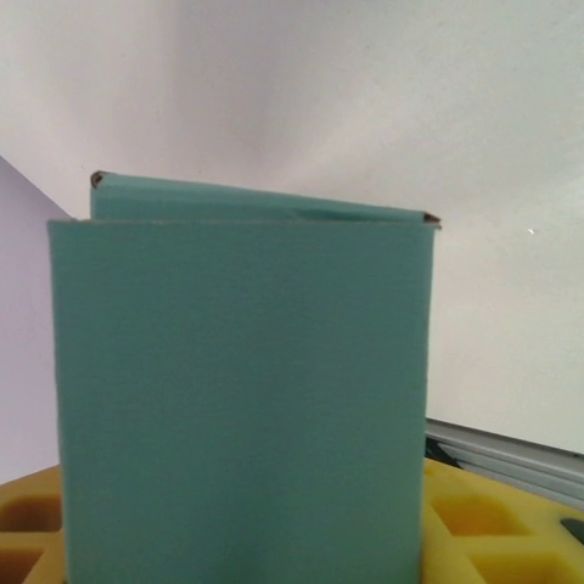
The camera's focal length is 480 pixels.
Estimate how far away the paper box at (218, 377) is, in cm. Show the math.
Actual size: about 4.3 cm
Edge pixels: (56, 377), (426, 377)
Size in pixels = 426 - 56 = 370 px
Distance = focal length * actual size / size in pixels = 480 * 4.3 / 370 = 5.6 cm
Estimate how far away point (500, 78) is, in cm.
13.7
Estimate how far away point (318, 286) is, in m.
0.05
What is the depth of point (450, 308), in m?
0.25
